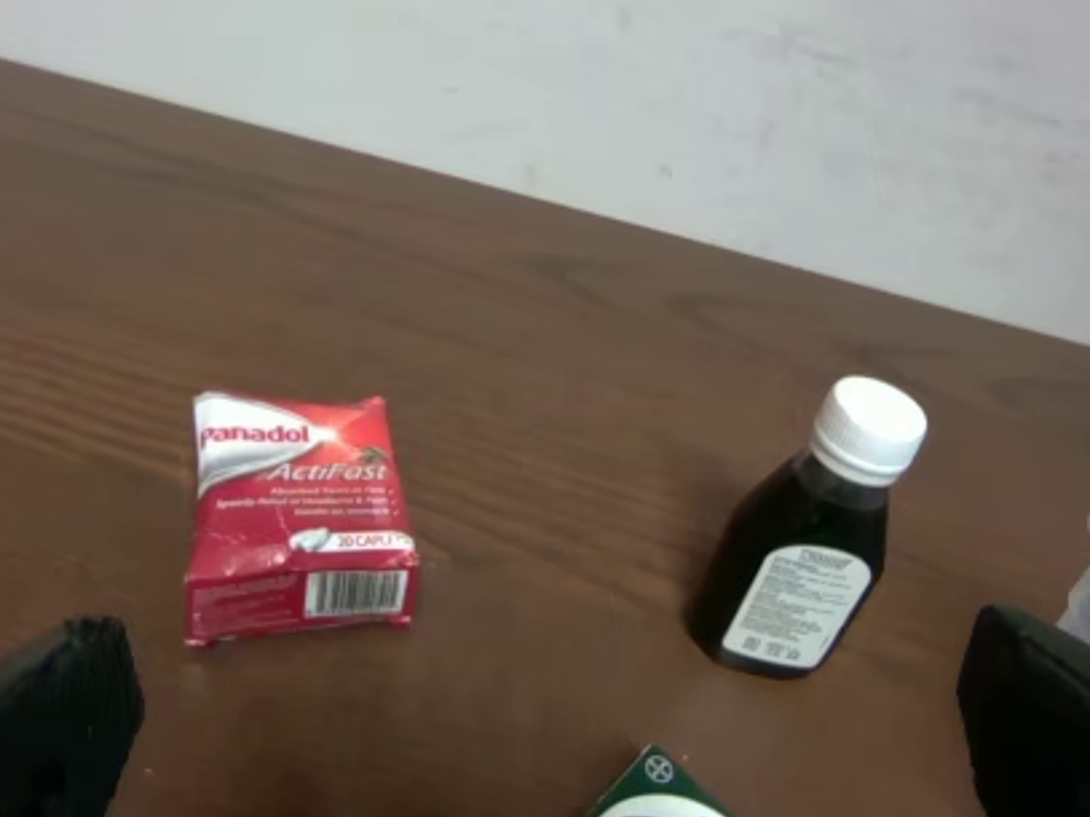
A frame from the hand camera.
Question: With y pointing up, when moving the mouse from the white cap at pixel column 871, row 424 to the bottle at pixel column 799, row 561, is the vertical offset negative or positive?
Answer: Negative.

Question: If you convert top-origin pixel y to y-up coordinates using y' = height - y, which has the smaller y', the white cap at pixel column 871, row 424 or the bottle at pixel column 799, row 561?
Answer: The bottle.

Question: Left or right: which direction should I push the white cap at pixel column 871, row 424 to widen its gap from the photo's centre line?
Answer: Right.

